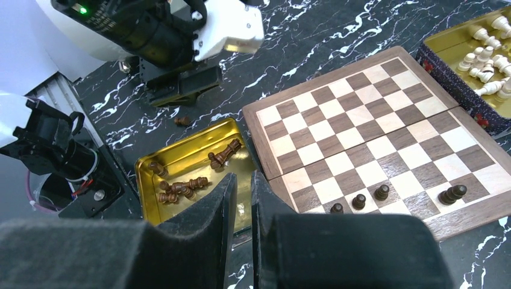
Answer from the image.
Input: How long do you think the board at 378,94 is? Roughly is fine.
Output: 0.29m
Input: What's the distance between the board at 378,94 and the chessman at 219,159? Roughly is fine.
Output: 0.26m
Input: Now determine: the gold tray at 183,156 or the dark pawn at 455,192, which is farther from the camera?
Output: the gold tray
